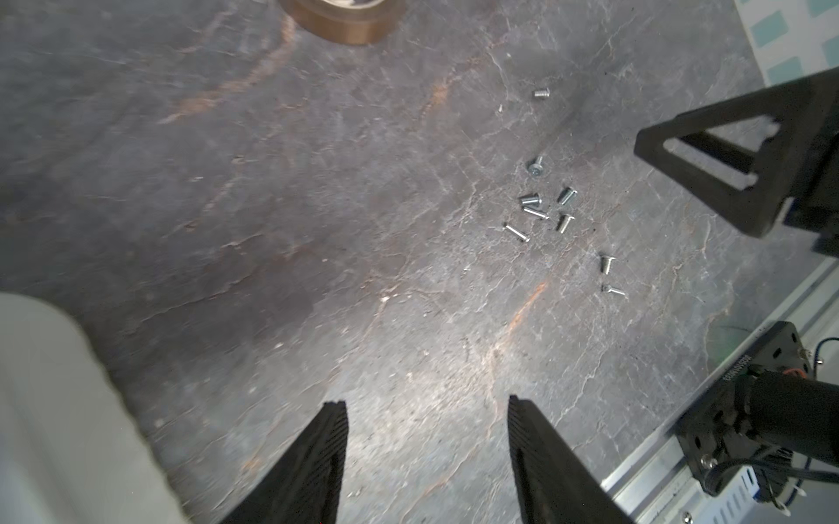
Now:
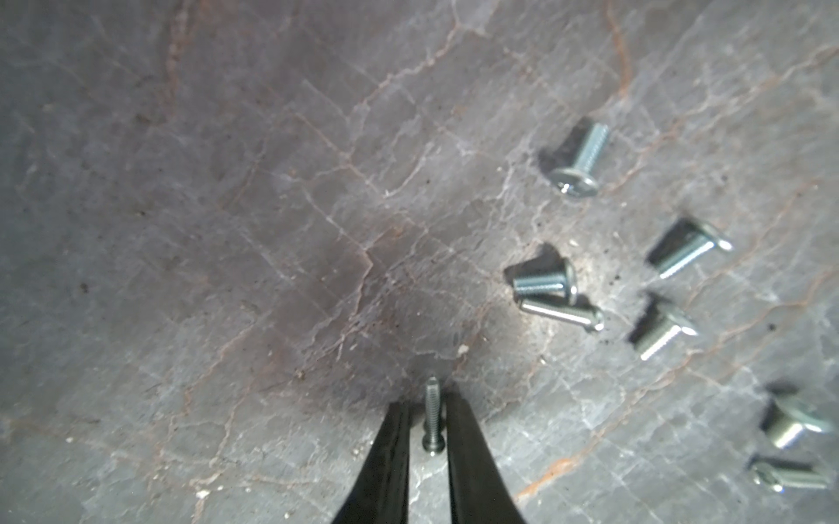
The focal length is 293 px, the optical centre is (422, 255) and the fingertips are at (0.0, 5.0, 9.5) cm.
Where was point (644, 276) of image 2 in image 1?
[557, 206]
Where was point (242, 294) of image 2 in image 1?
[428, 194]
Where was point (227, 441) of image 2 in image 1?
[406, 265]
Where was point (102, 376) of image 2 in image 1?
[357, 225]
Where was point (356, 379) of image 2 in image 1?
[466, 237]
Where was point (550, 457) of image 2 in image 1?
[537, 281]
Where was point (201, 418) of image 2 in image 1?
[396, 251]
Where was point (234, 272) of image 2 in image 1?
[427, 186]
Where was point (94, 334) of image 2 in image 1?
[361, 203]
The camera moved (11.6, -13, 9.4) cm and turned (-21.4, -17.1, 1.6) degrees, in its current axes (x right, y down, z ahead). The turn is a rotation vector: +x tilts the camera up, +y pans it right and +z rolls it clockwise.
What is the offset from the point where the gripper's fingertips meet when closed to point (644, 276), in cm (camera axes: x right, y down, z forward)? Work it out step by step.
Match in image 1: (557, 206)
Lens distortion: small
Without the rotation = (557, 206) rotated by (21.4, 17.1, -1.6) degrees = (721, 41)
Parallax in y = 41 - 276 = -235 px
Pixels from centre = 41 - 255 = -214 px
Depth = (focal length * move down - pixels from centre * move ahead) / parallax = (293 * (-13) - (-214) * 9.4) / (-235) = (-3809 - (-2011.6)) / (-235) = -1797.4 / (-235) = 7.6 cm
Right of the camera = (x - centre x) * depth / focal length = (644 - 422) * 7.6 / 293 = 5.8 cm
Down from the camera = (y - centre y) * depth / focal length = (276 - 255) * 7.6 / 293 = 0.5 cm
From the fingertips = (right, down, depth) - fingertips = (5.8, 0.5, 7.6) - (0.0, 5.0, 9.5) = (5.8, -4.5, -1.9) cm
Between the fingers? no
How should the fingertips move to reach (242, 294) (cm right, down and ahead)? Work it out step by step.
Match in image 1: (428, 194)
Lens distortion: small
Without the rotation = (428, 194) rotated by (21.4, 17.1, -1.6) degrees = (525, 53)
Parallax in x = 525 - 242 = 283 px
Pixels from centre = 525 - 422 = 103 px
Depth = (focal length * move right - pixels from centre * move ahead) / parallax = (293 * 11.6 - 103 * 9.4) / 283 = (3398.8 - 968.2) / 283 = 2430.6 / 283 = 8.6 cm
Right of the camera = (x - centre x) * depth / focal length = (242 - 422) * 8.6 / 293 = -5.3 cm
Down from the camera = (y - centre y) * depth / focal length = (294 - 255) * 8.6 / 293 = 1.1 cm
From the fingertips = (right, down, depth) - fingertips = (-5.3, 1.1, 8.6) - (0.0, 5.0, 9.5) = (-5.3, -3.9, -0.9) cm
Between the fingers? no
